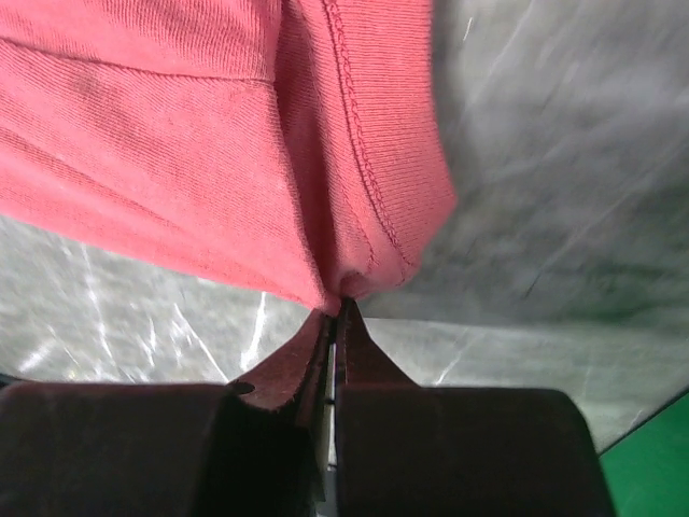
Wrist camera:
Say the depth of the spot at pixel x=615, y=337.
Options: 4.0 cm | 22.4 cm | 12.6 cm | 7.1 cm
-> 12.6 cm
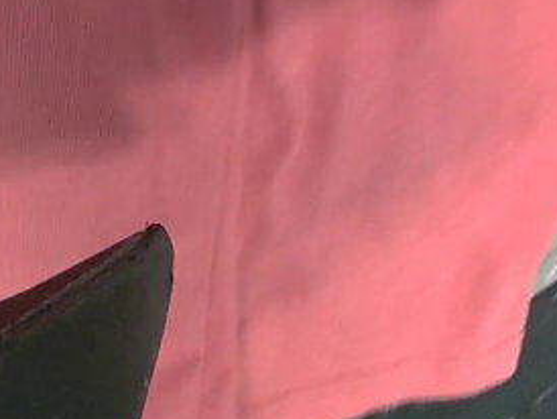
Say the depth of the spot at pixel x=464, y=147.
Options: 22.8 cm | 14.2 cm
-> 22.8 cm
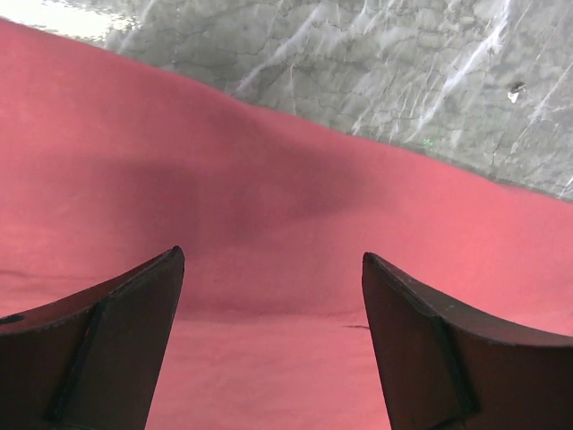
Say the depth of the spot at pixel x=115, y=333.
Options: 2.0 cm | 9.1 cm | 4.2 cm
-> 9.1 cm
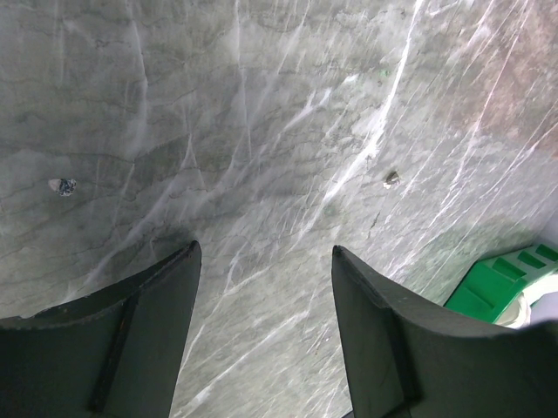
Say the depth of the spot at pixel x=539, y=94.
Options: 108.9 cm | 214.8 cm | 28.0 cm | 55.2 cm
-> 28.0 cm
